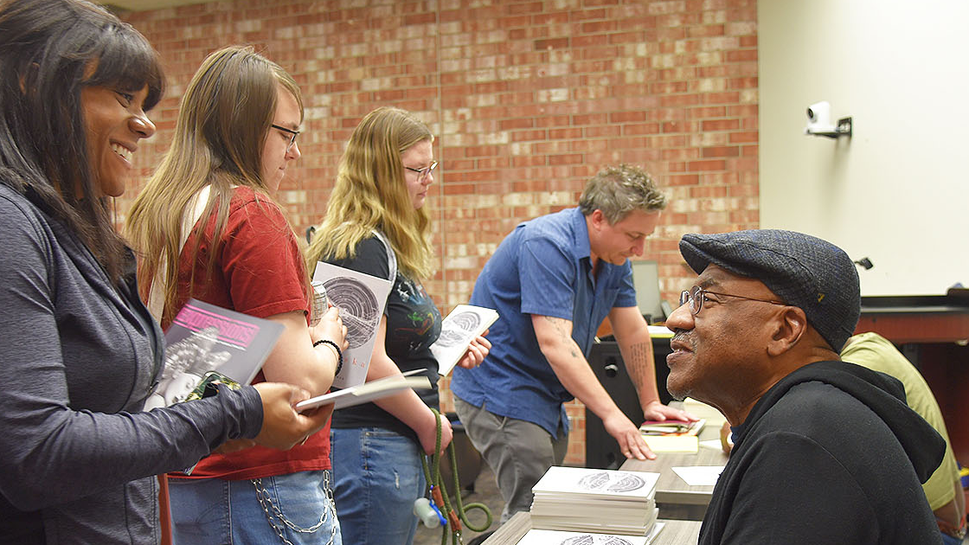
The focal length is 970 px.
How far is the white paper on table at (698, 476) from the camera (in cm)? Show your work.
Endpoints: (672, 468), (724, 468)
True size ≈ 13.3 cm
Size in pixels = 724 − 672 = 52 px
Depth = focal length × true size ÷ size in pixels = 970 × 13.3 ÷ 52 = 248.1 cm
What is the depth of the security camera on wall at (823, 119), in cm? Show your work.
Endpoints: (807, 119), (852, 119)
True size ≈ 26.3 cm
Size in pixels = 852 − 807 = 45 px
Depth = focal length × true size ÷ size in pixels = 970 × 26.3 ÷ 45 = 566.9 cm
